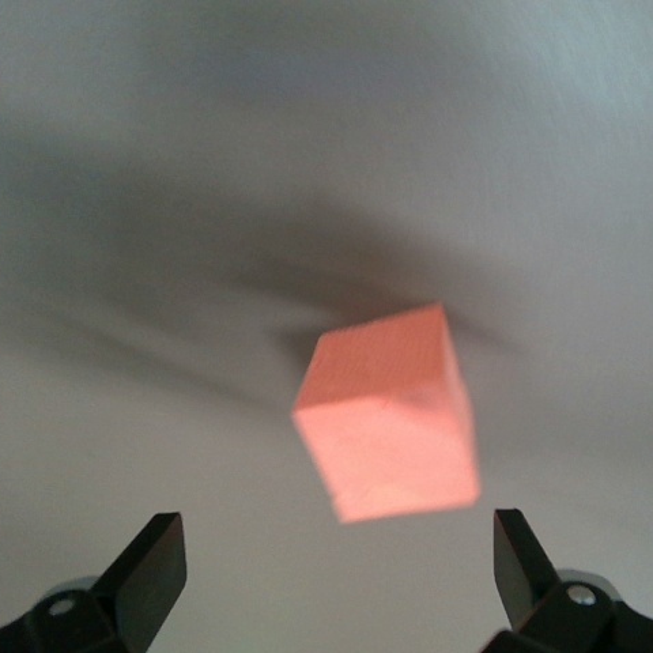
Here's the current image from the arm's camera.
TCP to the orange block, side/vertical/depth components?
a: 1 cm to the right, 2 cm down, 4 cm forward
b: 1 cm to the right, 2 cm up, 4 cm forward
b
